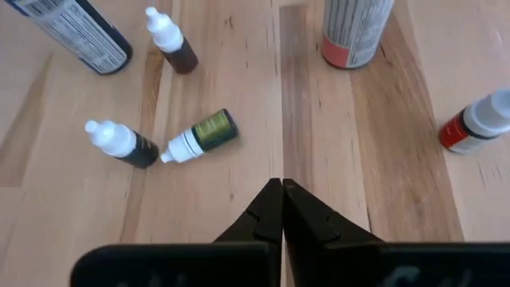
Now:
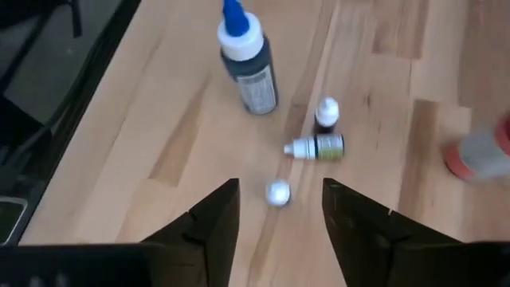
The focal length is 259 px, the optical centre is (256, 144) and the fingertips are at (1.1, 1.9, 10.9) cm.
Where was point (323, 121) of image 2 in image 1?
[161, 44]
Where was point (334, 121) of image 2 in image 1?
[177, 43]
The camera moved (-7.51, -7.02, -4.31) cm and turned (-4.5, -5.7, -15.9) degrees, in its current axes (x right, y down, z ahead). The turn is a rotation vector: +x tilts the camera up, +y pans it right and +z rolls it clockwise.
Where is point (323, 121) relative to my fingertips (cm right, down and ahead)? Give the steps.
In image 1: (161, 44)
Lens distortion: small
With the camera's turn undone = (161, 44) rotated by (4.5, 5.7, 15.9) degrees = (220, 4)
Shift in y = 4 − 121 = -117 px
Pixels from centre = 4 − 144 = -140 px
Depth = (focal length × move down − pixels from centre × move ahead) ÷ shift = (259 × (-7.02) − (-140) × (-4.31)) ÷ (-117) = (-1818.18 − 603.4) ÷ (-117) = -2421.58 ÷ (-117) = 20.7 cm
Right of the camera = (x − centre x) × depth ÷ focal length = (323 − 256) × 20.7 ÷ 259 = 5.4 cm
Down from the camera = (y − centre y) × depth ÷ focal length = (121 − 144) × 20.7 ÷ 259 = -1.8 cm
From the fingertips = (right, down, depth) − fingertips = (5.4, -1.8, 20.7) − (1.1, 1.9, 10.9) = (4.3, -3.7, 9.8) cm
Between the fingers? no
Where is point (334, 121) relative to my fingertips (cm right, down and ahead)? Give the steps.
In image 1: (177, 43)
Lens distortion: small
With the camera's turn undone = (177, 43) rotated by (4.5, 5.7, 15.9) degrees = (235, 6)
Shift in y = 6 − 121 = -115 px
Pixels from centre = 6 − 144 = -138 px
Depth = (focal length × move down − pixels from centre × move ahead) ÷ shift = (259 × (-7.02) − (-138) × (-4.31)) ÷ (-115) = (-1818.18 − 594.78) ÷ (-115) = -2412.96 ÷ (-115) = 21.0 cm
Right of the camera = (x − centre x) × depth ÷ focal length = (334 − 256) × 21.0 ÷ 259 = 6.3 cm
Down from the camera = (y − centre y) × depth ÷ focal length = (121 − 144) × 21.0 ÷ 259 = -1.9 cm
From the fingertips = (right, down, depth) − fingertips = (6.3, -1.9, 21.0) − (1.1, 1.9, 10.9) = (5.2, -3.8, 10.1) cm
Between the fingers? no
